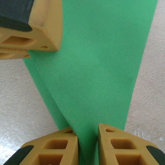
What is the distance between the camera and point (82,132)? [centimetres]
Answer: 8.5 centimetres
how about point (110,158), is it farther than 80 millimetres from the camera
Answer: no
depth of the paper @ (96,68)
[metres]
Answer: 0.101 metres
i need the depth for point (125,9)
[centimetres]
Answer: 10.7 centimetres
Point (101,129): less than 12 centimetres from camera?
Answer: yes
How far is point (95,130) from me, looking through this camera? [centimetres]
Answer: 9.3 centimetres
